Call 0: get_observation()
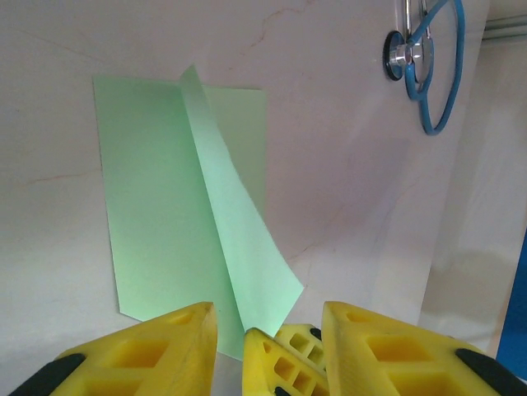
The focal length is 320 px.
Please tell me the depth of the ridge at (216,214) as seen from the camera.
roughly 0.175 m

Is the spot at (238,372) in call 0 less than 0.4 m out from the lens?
yes

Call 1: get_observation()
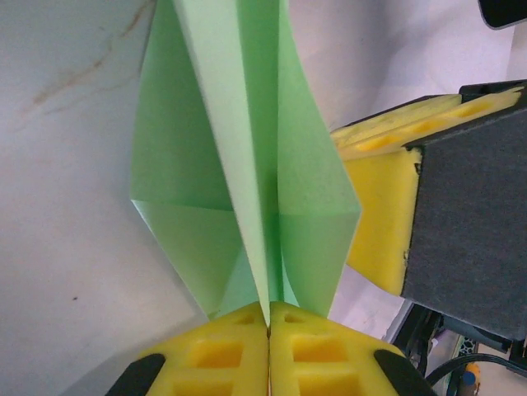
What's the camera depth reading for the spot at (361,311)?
roughly 0.187 m

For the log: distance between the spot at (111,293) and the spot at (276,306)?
roughly 0.041 m

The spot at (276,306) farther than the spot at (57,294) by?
roughly 0.025 m

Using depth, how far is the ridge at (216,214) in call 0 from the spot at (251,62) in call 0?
roughly 0.086 m

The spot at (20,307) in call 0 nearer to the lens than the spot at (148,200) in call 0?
yes

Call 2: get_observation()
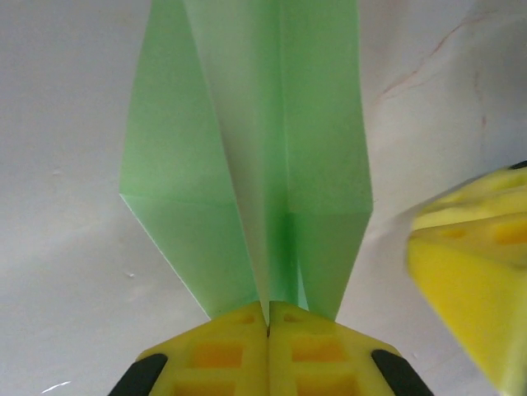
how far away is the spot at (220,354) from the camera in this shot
roughly 0.070 m

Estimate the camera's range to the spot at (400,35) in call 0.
roughly 0.316 m

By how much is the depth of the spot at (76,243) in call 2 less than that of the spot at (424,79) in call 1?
0.092 m

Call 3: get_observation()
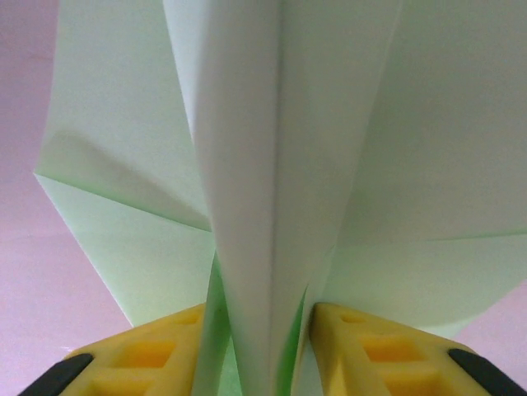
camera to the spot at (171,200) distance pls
roughly 0.086 m

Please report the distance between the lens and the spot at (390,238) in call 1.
roughly 0.071 m

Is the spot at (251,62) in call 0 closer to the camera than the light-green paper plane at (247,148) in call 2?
no

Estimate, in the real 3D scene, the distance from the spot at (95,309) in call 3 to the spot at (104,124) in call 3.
roughly 0.056 m

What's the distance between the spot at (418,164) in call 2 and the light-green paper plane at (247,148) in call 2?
roughly 0.063 m

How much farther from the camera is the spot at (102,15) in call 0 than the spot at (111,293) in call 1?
0.051 m

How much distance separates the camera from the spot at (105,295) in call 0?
roughly 0.140 m

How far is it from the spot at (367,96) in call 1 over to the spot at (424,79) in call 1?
roughly 0.072 m

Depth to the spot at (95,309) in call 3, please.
roughly 0.097 m

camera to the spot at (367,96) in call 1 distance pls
roughly 0.137 m

